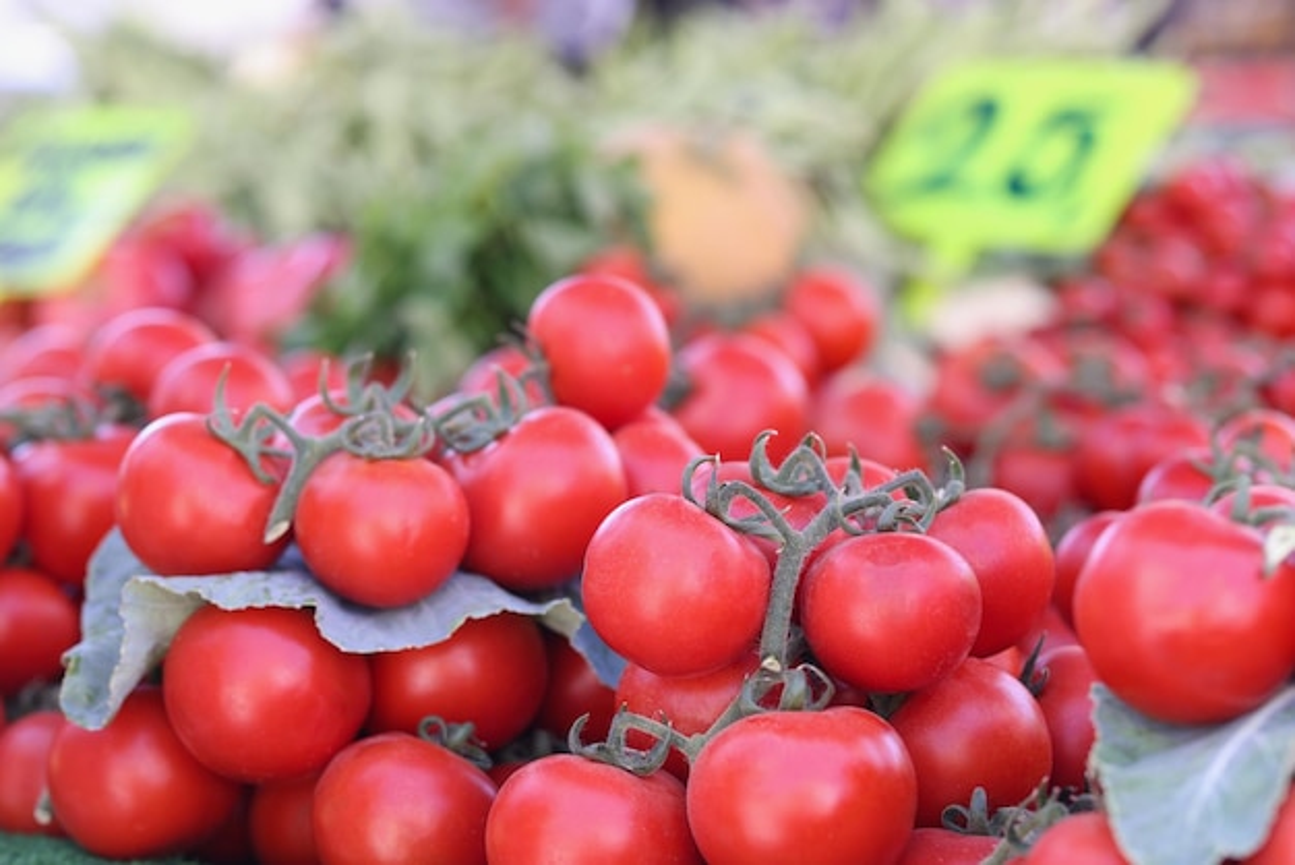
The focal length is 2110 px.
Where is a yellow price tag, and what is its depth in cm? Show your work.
Location: (1027, 150)
Edge pixels: (874, 195), (1192, 100)
Apparent size = sqrt((1192 - 874)**2 + (195 - 100)**2) = 332 px
Real size ~ 18.9 cm
Depth = focal length * real size / apparent size = 2110 * 18.9 / 332 = 120.1 cm
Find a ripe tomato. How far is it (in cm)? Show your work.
Location: (261, 692)
Edge pixels: (162, 667), (363, 717)
Apparent size = sqrt((363 - 162)**2 + (717 - 667)**2) = 207 px
Real size ~ 5.3 cm
Depth = focal length * real size / apparent size = 2110 * 5.3 / 207 = 54.0 cm
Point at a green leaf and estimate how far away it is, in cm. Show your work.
Location: (348, 625)
Edge pixels: (83, 630), (576, 605)
Apparent size = sqrt((576 - 83)**2 + (630 - 605)**2) = 494 px
Real size ~ 12.8 cm
Depth = focal length * real size / apparent size = 2110 * 12.8 / 494 = 54.7 cm
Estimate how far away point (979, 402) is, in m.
0.858
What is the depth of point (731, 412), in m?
0.709
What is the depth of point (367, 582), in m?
0.544
